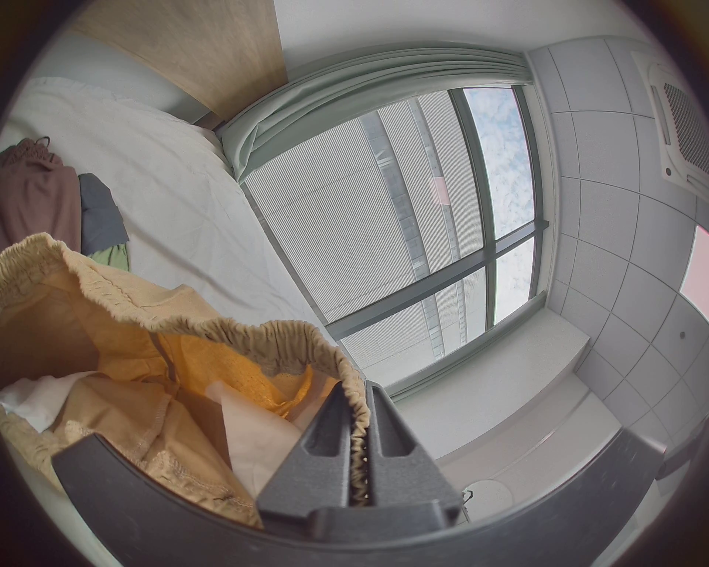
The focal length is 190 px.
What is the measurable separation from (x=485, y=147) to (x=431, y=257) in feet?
3.480

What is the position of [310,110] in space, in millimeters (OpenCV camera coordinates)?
(-219, -880, 752)

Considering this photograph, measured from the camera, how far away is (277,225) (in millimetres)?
1101

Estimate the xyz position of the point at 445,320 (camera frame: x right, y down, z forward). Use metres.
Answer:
(0.904, 0.358, 1.754)

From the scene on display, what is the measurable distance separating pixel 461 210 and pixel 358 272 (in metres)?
0.987

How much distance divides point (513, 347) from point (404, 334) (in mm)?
1435

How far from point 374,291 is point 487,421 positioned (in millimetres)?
1679

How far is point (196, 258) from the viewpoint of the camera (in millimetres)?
407

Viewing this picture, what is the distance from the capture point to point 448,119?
101.7cm

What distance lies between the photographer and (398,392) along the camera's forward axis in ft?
5.988

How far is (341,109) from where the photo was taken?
773 mm

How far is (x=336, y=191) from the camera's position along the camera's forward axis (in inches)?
43.26

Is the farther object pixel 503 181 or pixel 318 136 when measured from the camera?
pixel 503 181

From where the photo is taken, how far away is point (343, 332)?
148.1cm

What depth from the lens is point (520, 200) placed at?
147.1 cm

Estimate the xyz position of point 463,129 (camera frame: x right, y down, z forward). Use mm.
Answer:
(819, -1157, 1064)

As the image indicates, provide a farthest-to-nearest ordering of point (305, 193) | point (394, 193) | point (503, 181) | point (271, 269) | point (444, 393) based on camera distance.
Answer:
point (444, 393) → point (503, 181) → point (394, 193) → point (305, 193) → point (271, 269)

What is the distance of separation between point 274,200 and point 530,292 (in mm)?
3011

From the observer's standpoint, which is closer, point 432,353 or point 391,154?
point 391,154

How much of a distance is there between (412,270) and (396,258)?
0.659 feet

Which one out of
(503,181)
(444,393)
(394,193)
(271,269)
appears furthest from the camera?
(444,393)

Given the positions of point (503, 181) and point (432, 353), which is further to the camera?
point (432, 353)

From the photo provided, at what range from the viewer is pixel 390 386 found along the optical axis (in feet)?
6.083
